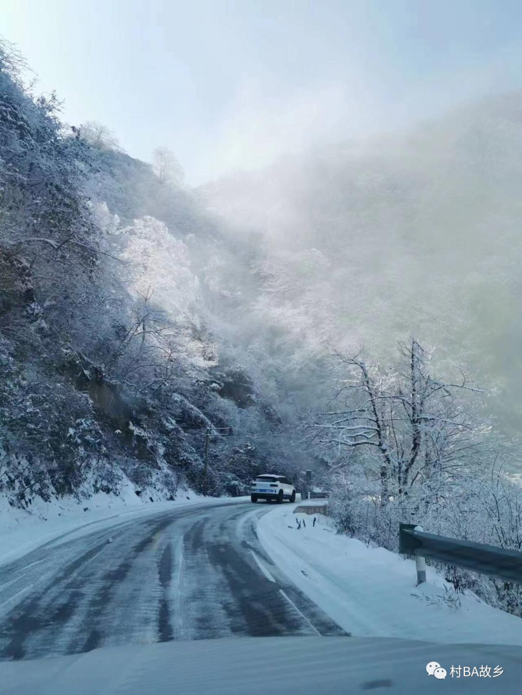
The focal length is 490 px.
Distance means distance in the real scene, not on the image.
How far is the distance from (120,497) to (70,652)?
1810 cm

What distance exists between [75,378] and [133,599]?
18065mm

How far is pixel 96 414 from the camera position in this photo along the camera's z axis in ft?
79.5

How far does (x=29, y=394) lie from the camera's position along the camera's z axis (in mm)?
14727

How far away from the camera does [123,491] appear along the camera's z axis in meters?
22.0

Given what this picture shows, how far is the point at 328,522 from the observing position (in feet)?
52.9

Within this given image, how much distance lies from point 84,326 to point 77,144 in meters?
8.37

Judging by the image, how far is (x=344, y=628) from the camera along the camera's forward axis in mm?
4812

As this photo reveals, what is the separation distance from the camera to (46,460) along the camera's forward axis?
15.8 m

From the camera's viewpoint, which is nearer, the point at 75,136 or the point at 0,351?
the point at 0,351

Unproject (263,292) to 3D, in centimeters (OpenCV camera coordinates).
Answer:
(31, -781, 7012)

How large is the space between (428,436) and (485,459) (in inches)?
79.4

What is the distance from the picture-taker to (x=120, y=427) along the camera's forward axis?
26.3 meters

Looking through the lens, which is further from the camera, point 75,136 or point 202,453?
point 202,453

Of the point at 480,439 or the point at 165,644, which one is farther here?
the point at 480,439

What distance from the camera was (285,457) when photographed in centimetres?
4206

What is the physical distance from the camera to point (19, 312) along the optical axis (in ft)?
57.9

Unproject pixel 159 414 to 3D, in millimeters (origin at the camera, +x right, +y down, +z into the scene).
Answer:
(-6606, 4383, 32000)

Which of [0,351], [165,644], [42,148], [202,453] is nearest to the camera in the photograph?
[165,644]

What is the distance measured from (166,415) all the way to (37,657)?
96.2 ft

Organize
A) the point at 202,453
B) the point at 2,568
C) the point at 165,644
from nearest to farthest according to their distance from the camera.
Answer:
the point at 165,644
the point at 2,568
the point at 202,453

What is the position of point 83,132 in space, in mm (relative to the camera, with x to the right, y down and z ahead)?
(-25303, -30639, 69875)

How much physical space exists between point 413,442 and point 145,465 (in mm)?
16370
